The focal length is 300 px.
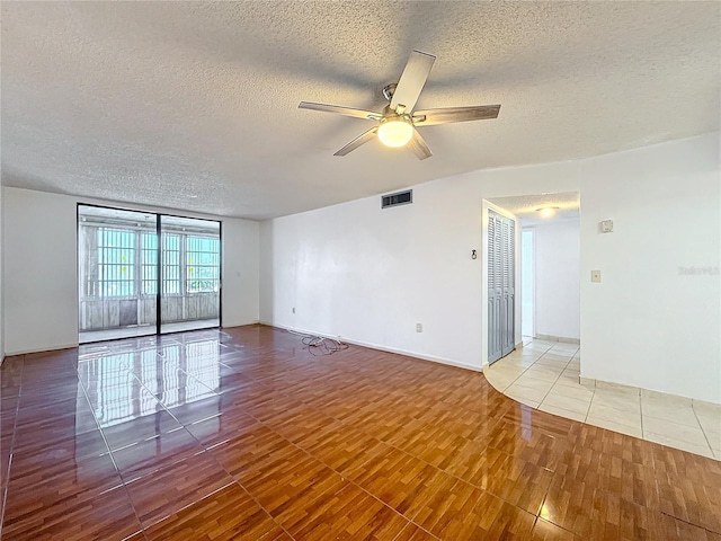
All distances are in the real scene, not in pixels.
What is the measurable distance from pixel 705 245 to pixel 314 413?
389cm

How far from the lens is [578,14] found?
1433 mm

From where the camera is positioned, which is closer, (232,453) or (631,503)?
(631,503)

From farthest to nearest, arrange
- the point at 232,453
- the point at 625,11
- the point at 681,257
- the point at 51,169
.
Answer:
the point at 51,169
the point at 681,257
the point at 232,453
the point at 625,11

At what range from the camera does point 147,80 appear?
76.4 inches

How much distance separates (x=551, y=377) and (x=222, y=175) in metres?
4.79

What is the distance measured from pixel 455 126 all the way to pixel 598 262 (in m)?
2.22

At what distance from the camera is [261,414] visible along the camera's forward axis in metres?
2.71

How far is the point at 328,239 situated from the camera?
5914 millimetres

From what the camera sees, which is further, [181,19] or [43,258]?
[43,258]

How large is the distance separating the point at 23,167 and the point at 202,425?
386cm

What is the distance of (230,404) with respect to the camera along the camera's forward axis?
2912 millimetres

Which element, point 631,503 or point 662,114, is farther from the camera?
point 662,114

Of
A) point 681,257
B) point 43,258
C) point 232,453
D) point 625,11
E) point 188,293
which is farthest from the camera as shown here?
point 188,293

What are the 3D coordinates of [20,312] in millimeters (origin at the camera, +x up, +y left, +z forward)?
(-650, 5224, 4656)

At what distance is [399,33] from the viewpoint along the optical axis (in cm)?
155

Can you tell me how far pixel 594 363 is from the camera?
3312 millimetres

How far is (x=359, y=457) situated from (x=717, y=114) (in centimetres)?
379

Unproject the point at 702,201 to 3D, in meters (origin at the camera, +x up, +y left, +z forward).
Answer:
(0.64, -3.15, 2.79)

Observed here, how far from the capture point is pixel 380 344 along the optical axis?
4953 mm

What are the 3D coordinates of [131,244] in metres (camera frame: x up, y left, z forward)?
(0.59, 5.09, 6.73)

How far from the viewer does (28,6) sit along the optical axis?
137cm

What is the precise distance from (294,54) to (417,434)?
2713 mm
